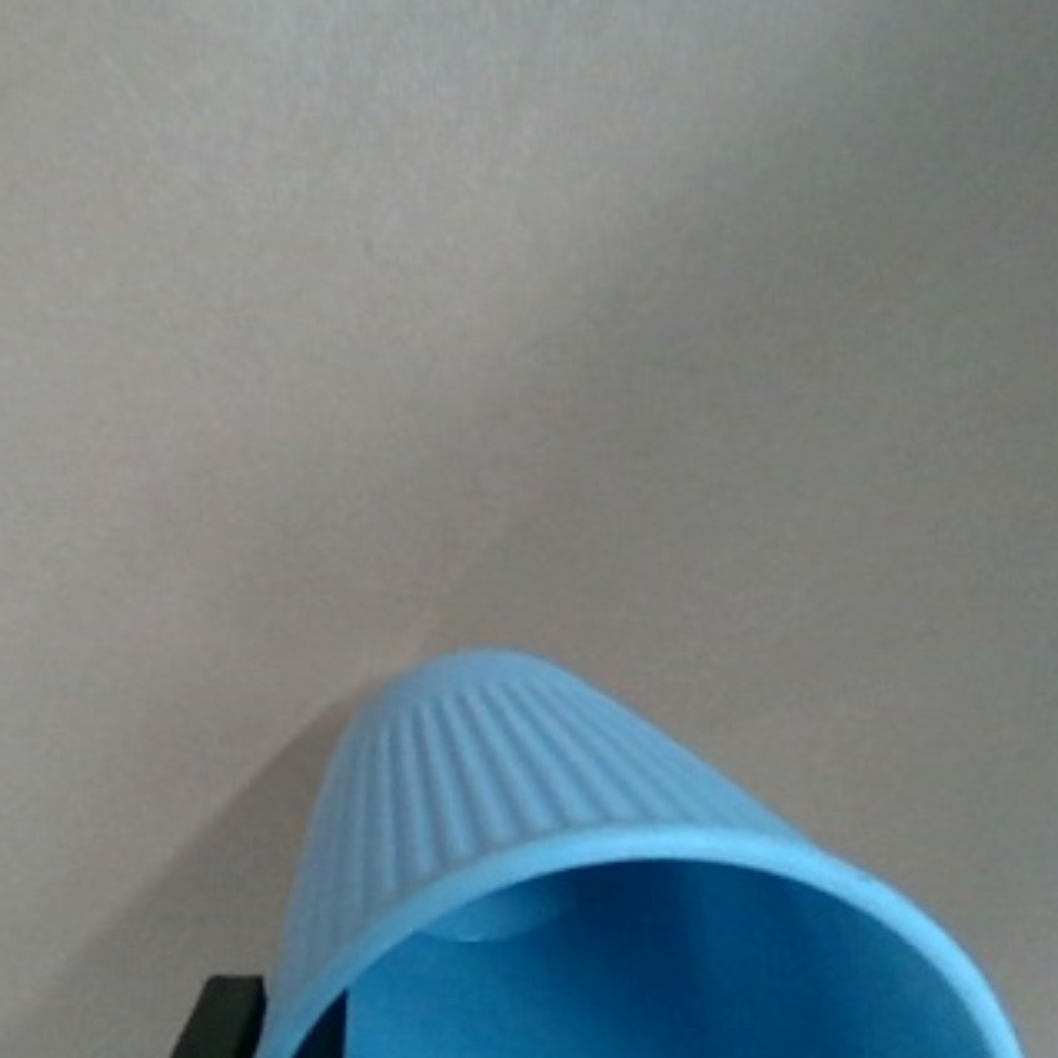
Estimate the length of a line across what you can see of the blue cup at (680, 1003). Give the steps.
Physical size ≈ 7.4 cm
Edges: (271, 990), (1006, 1015)
Size in pixels = √((1006 - 271)² + (1015 - 990)²) = 735 px
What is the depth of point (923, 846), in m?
0.28
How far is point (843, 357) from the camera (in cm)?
25.9
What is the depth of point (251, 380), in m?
0.24
